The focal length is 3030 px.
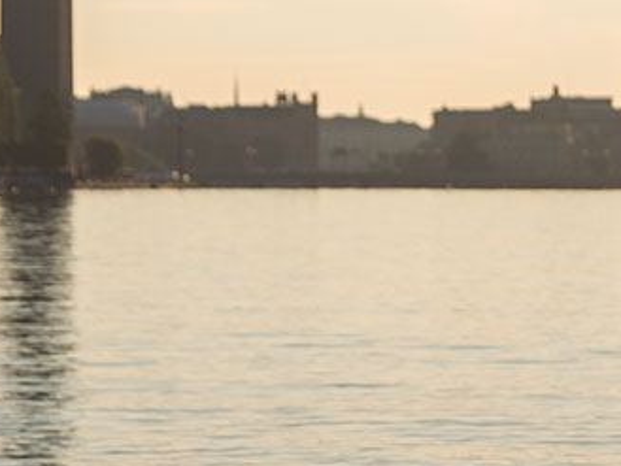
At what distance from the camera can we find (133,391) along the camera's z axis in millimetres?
47939

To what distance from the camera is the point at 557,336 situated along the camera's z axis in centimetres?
6366

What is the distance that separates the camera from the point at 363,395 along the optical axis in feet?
154

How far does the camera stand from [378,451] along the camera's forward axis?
122 ft

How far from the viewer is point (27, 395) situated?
1850 inches

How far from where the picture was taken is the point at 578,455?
36735mm

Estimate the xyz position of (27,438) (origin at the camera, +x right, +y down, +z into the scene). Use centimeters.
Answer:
(-358, 263, 3940)

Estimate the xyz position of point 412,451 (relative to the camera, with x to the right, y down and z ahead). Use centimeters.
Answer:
(124, 268, 3729)

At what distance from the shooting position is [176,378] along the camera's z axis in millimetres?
51024

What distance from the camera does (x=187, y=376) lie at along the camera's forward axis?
51538 mm

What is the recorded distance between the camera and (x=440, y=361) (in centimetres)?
5539

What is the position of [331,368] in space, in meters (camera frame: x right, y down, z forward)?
(0.36, 2.37, 53.17)

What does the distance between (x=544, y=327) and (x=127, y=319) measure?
9787 mm

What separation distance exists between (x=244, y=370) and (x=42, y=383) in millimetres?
4588
